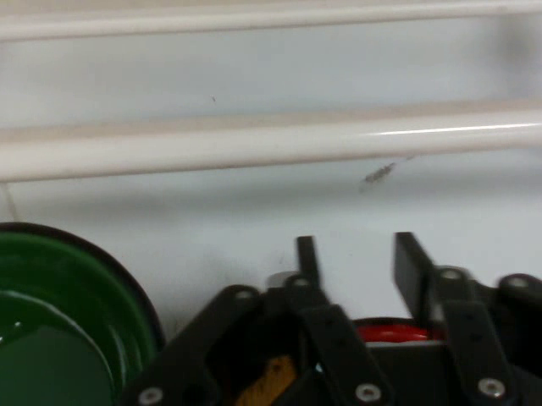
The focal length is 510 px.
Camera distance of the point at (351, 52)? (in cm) Roughly 31.3 centimetres from the viewpoint.
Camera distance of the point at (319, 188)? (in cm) Roughly 28.1 centimetres from the viewpoint.
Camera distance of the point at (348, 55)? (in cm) Roughly 31.3 centimetres from the viewpoint.
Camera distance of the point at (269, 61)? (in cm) Roughly 31.1 centimetres from the viewpoint.
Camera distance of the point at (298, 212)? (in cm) Roughly 27.6 centimetres from the viewpoint.
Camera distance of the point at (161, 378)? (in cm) Roughly 10.9 centimetres from the viewpoint.
